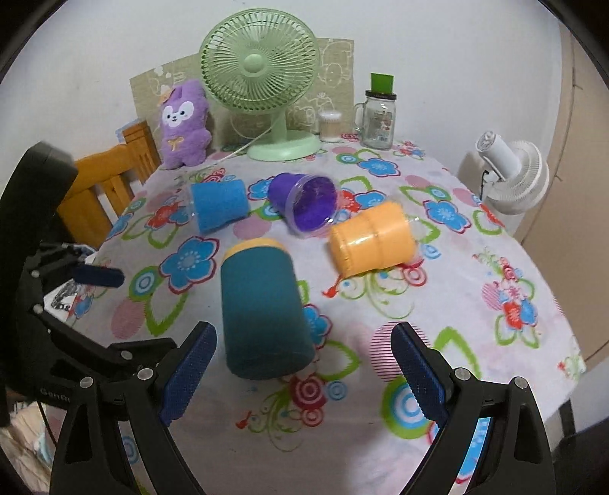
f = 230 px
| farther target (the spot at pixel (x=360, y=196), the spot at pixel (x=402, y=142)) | spot at pixel (x=402, y=142) |
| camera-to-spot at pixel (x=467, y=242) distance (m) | 0.267 |
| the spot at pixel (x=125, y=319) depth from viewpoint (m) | 0.212 |
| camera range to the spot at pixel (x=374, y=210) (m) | 0.215 |
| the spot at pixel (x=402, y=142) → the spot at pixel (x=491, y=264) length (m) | 0.452 |
